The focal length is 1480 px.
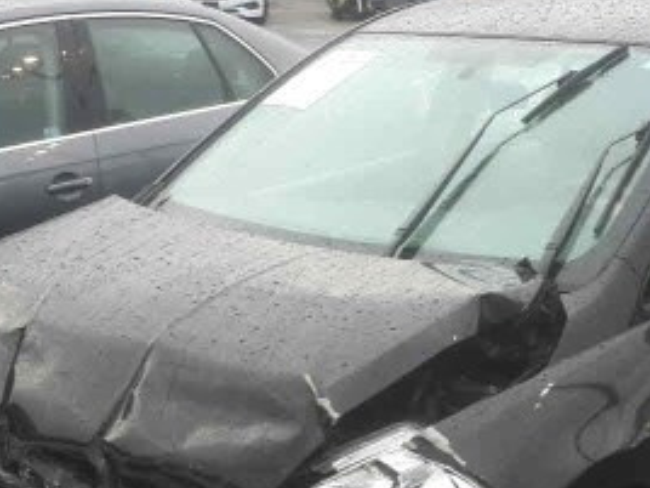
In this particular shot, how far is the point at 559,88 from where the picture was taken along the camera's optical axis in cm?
381

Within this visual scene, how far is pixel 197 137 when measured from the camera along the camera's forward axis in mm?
6188

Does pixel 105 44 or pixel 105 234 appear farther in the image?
pixel 105 44

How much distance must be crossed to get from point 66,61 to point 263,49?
3.54 feet

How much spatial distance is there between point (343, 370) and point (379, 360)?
0.08m

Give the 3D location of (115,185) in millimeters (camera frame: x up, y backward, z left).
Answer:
(225, -5904, 822)

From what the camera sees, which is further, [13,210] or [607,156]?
[13,210]

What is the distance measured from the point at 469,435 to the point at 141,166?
3.41 m

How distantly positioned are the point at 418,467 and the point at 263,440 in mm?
292

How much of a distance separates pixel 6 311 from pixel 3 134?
2.66 meters

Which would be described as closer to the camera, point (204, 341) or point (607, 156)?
point (204, 341)

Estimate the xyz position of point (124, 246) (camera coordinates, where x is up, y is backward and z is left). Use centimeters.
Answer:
(-1, -351, 47)

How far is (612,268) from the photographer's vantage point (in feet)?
10.6

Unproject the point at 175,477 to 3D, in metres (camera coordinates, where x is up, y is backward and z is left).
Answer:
(-0.43, -2.69, 0.27)

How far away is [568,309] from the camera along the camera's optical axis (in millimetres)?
3124

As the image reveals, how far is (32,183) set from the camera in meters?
5.67

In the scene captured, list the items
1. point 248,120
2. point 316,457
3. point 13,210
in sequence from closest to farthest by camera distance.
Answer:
point 316,457, point 248,120, point 13,210

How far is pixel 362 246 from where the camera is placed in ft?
11.7

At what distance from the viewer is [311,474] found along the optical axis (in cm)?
270

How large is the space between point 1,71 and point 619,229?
318cm

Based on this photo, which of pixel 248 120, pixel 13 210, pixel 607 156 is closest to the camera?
pixel 607 156

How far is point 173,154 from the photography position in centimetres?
608

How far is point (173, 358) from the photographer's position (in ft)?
9.49
